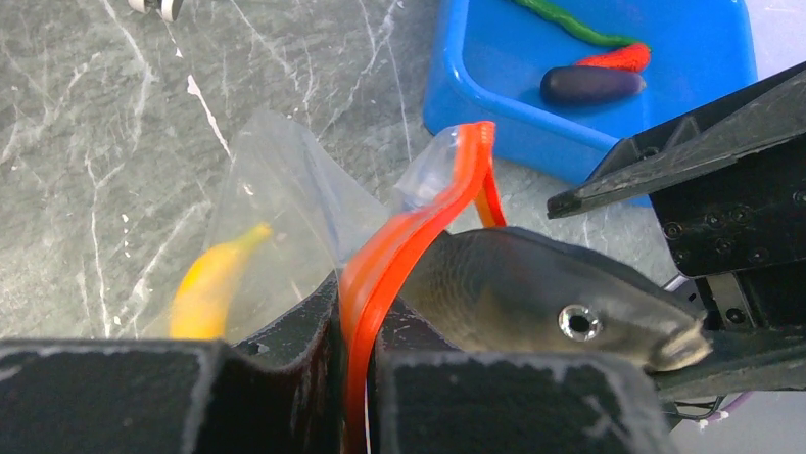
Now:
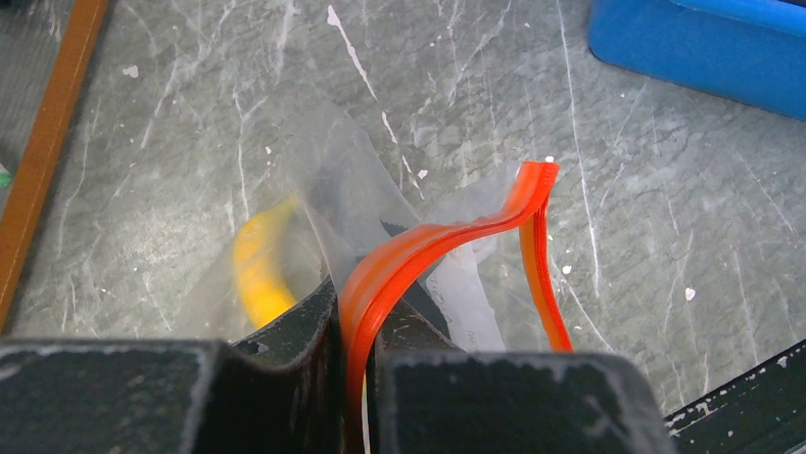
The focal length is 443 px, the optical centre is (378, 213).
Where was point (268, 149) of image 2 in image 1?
[125, 217]
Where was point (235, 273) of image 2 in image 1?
hidden
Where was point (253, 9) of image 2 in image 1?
[108, 74]
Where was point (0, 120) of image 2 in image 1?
out of view
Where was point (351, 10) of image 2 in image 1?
[212, 81]
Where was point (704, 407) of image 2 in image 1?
hidden
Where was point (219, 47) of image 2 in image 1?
[68, 111]
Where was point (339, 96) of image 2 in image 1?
[200, 164]
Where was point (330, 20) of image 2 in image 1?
[190, 90]
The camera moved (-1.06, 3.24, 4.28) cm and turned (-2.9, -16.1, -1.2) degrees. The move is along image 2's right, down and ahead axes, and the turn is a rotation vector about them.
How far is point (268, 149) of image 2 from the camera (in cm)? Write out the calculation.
Same point in image 1: (125, 217)
Lens distortion: small
Without the rotation = (125, 217) rotated by (2.9, 16.1, 1.2) degrees = (271, 192)
Disparity in y = 192 - 149 = 43 px
Pixels from centre = 192 - 213 = -21 px
Depth = (focal length · move down - pixels from centre · move ahead) / disparity = (443 · 3.24 - (-21) · 4.28) / 43 = (1435.32 - (-89.88)) / 43 = 1525.2 / 43 = 35.5 cm
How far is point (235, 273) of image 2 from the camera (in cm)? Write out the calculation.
Same point in image 1: hidden, so can't triangulate
Estimated depth ≈ 34.1 cm
